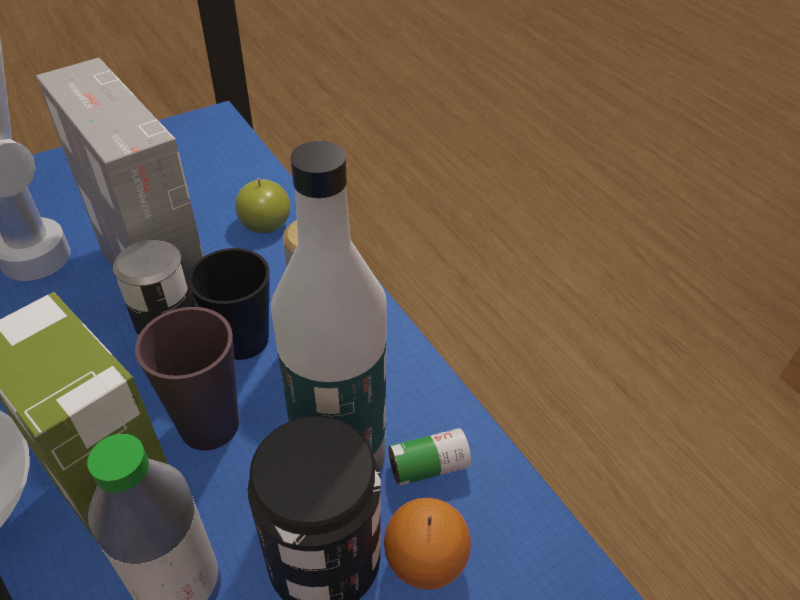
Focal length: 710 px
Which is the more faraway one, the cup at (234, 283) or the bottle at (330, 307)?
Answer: The cup.
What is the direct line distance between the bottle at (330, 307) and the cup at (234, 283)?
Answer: 0.265m.
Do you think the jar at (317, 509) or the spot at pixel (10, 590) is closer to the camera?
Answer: The jar at (317, 509).
